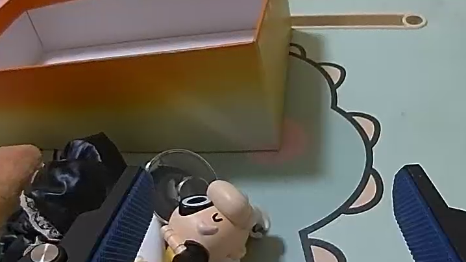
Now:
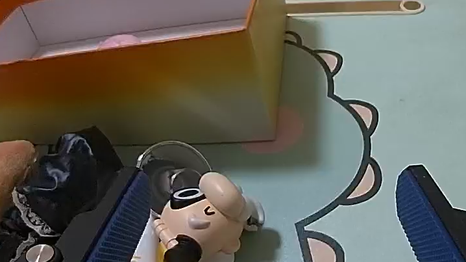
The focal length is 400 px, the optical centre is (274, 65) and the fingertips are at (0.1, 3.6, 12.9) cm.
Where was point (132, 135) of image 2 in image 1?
[139, 142]
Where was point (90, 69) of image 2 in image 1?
[97, 76]
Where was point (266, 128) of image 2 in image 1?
[271, 138]
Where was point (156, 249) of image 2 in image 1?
[164, 254]
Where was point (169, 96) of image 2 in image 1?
[176, 105]
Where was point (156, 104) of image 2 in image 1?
[162, 113]
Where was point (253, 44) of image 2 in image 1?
[261, 56]
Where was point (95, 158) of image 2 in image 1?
[104, 164]
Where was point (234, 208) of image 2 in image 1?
[241, 216]
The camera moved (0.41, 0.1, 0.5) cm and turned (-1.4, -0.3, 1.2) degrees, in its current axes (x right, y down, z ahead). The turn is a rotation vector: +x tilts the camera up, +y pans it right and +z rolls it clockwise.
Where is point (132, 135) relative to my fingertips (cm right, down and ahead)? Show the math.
In image 1: (139, 142)
Lens distortion: too large to triangulate
Depth ≈ 20.9 cm
Right of the camera ≈ -7.8 cm
Down from the camera ≈ 3.9 cm
Offset = (right, down, depth) - fingertips = (-7.8, 3.9, 20.9) - (0.1, 3.6, 12.9) = (-7.9, 0.3, 8.0) cm
Between the fingers? no
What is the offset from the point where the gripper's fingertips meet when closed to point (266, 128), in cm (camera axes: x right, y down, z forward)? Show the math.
In image 1: (271, 138)
Lens distortion: small
Corrected for the turn = (271, 138) rotated by (1.4, 0.3, -1.2) degrees = (275, 128)
Disparity in x = 275 - 266 = 9 px, too small to triangulate
Depth ≈ 19.8 cm
Right of the camera = (x - centre x) * depth / focal length = (266 - 274) * 19.8 / 400 = -0.4 cm
Down from the camera = (y - centre y) * depth / focal length = (128 - 65) * 19.8 / 400 = 3.1 cm
Offset = (right, down, depth) - fingertips = (-0.4, 3.1, 19.8) - (0.1, 3.6, 12.9) = (-0.5, -0.5, 6.9) cm
Between the fingers? no
